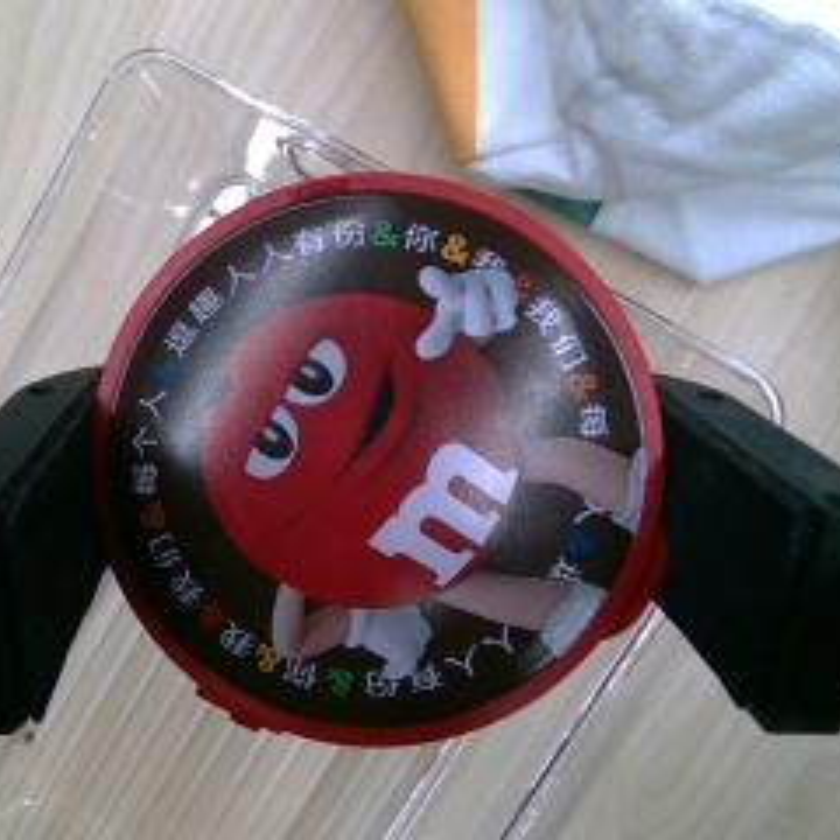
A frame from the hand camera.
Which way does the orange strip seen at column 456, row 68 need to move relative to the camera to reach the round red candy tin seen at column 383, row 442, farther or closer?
closer
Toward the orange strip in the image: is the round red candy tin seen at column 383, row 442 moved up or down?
up
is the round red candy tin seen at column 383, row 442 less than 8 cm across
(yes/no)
yes
